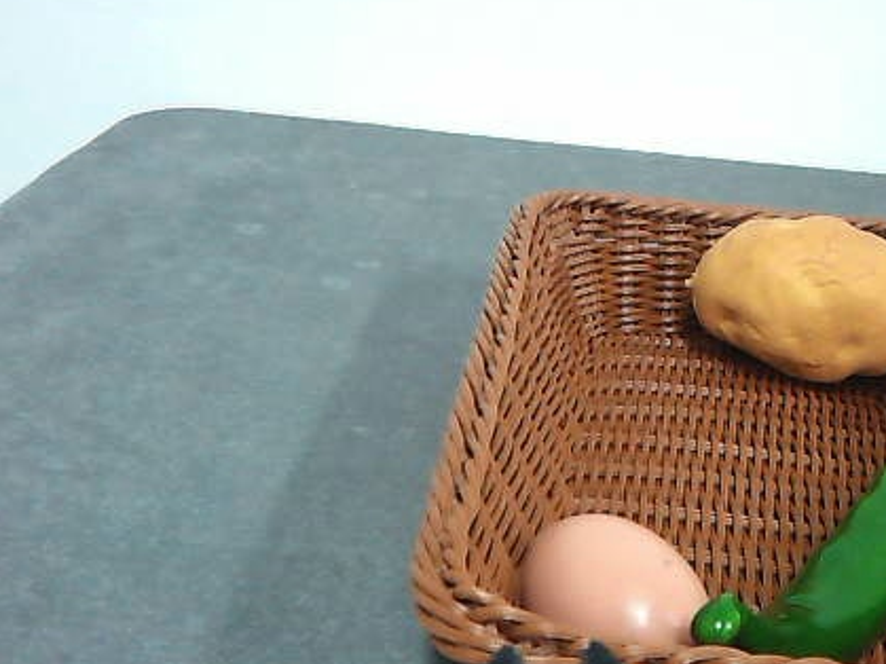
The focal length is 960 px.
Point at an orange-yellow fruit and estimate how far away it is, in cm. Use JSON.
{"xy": [806, 297], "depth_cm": 37.4}
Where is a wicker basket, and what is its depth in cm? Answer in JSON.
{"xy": [493, 388], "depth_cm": 28.9}
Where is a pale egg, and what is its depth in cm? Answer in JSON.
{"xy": [610, 582], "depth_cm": 24.2}
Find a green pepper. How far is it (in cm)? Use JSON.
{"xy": [868, 559], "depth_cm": 27.4}
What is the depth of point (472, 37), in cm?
65.9
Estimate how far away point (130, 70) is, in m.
0.669
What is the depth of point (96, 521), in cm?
31.3
